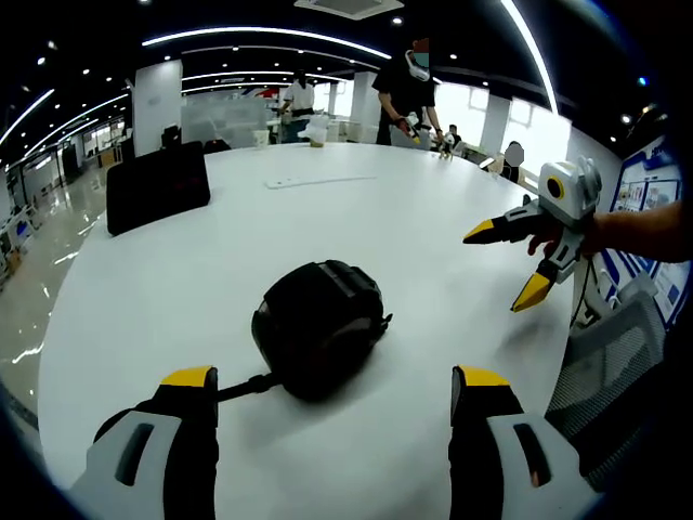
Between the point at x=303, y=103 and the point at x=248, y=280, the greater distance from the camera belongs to the point at x=303, y=103.
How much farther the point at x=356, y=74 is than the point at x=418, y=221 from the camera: one hundred seventy-five inches.
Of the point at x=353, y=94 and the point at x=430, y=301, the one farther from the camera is the point at x=353, y=94.
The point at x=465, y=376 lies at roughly three inches from the camera.
